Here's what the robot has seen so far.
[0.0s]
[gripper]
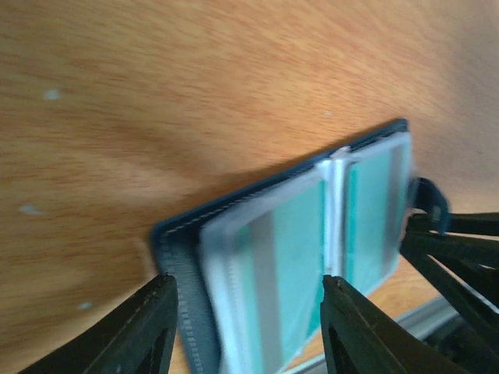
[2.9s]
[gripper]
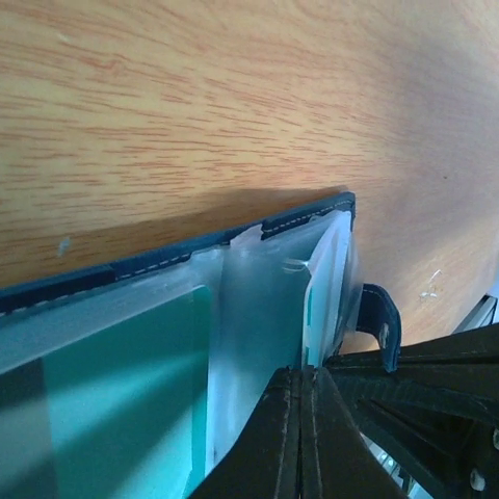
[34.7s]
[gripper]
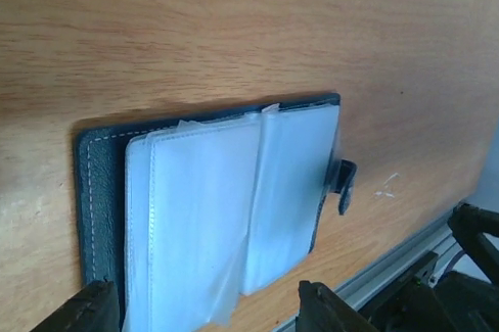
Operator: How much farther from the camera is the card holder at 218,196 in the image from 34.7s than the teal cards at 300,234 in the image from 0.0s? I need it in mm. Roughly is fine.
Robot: 36 mm
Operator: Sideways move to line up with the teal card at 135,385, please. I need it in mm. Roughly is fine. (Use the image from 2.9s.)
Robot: Left by 33 mm
